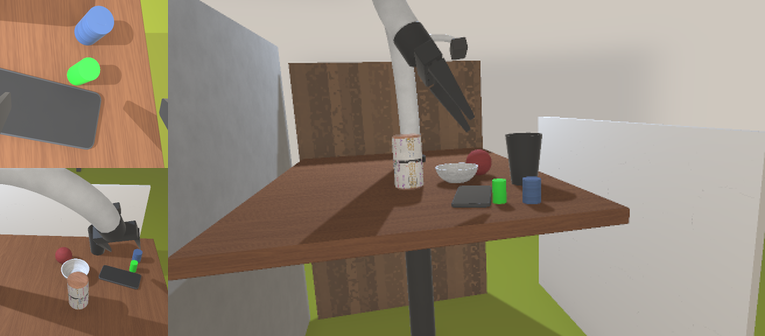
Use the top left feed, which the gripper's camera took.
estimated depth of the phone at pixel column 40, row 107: 274 mm
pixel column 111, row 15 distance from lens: 283 mm
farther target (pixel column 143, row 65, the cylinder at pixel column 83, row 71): pixel column 143, row 65
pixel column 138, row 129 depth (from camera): 327 mm
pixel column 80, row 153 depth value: 293 mm
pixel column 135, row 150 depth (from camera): 321 mm
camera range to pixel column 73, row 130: 285 mm
